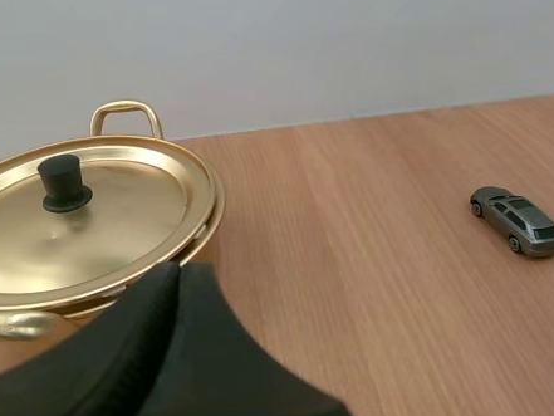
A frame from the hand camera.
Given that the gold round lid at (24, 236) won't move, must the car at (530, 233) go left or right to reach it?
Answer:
left
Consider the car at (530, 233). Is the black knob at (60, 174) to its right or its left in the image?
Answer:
left
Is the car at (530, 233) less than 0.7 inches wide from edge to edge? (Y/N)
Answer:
N
